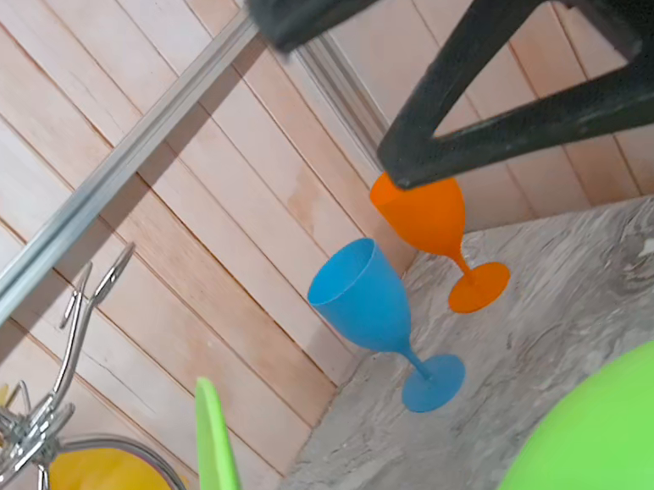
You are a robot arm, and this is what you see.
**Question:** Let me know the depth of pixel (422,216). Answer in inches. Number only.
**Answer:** 24.3

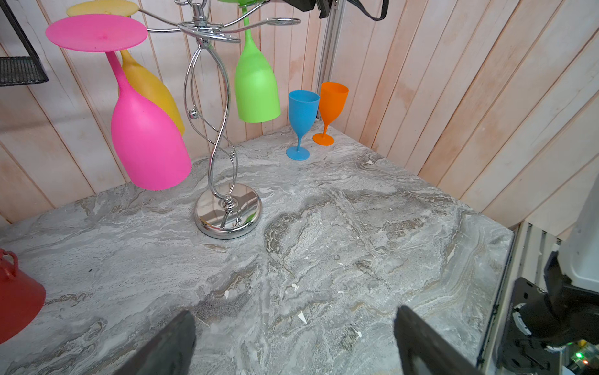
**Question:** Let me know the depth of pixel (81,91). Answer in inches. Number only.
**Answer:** 16.2

